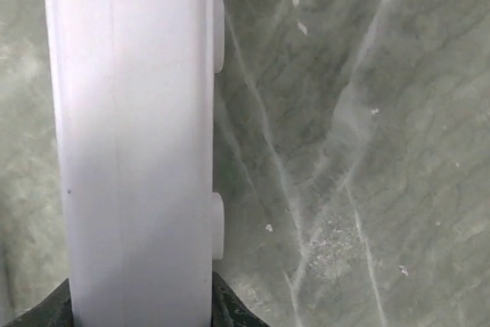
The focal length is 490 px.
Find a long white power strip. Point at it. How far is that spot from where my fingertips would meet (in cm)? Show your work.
Where the fingertips would meet: at (152, 279), depth ≈ 14.9 cm
Long white power strip: at (136, 35), depth ≈ 8.9 cm
Forward = object depth - fingertip depth = 8.9 - 14.9 = -6.0 cm
Right of the fingertips ≈ -0.1 cm
Down from the fingertips ≈ -5.1 cm
Straight-line distance = √(forward² + right² + down²) = √((-6.0)² + (-0.1)² + (-5.1)²) = 7.9 cm
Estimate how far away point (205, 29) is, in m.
0.09
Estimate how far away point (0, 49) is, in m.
0.17
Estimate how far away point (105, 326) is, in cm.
10.6
